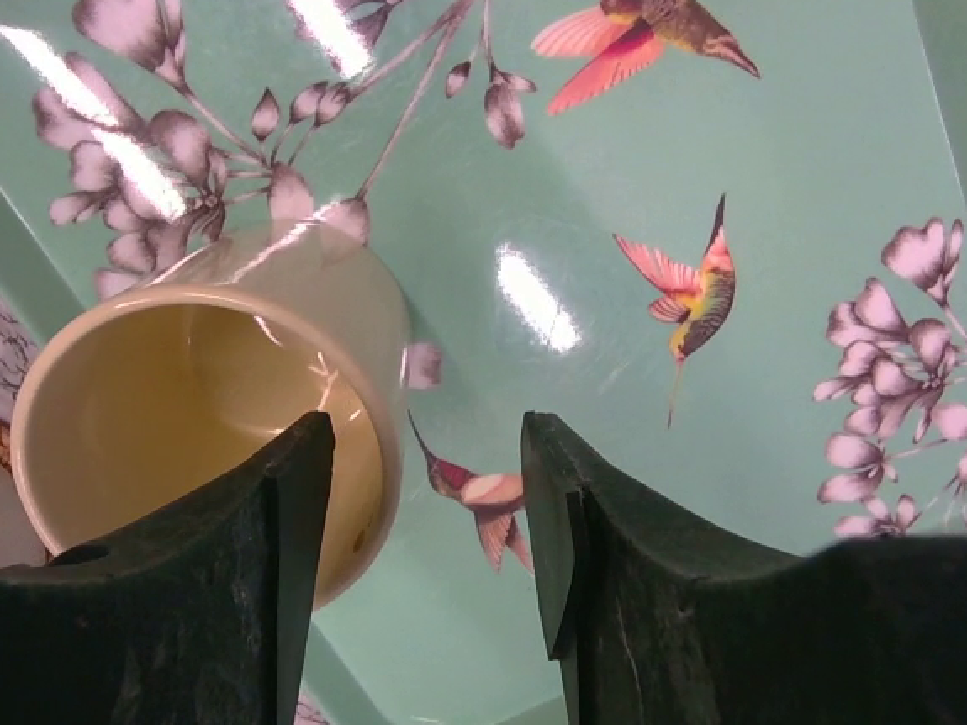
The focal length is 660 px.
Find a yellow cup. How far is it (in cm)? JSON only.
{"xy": [269, 308], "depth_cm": 12.8}
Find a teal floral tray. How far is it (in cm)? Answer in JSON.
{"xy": [631, 160], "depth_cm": 21.6}
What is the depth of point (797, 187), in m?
0.222
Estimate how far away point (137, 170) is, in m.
0.209
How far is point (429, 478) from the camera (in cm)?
24.8
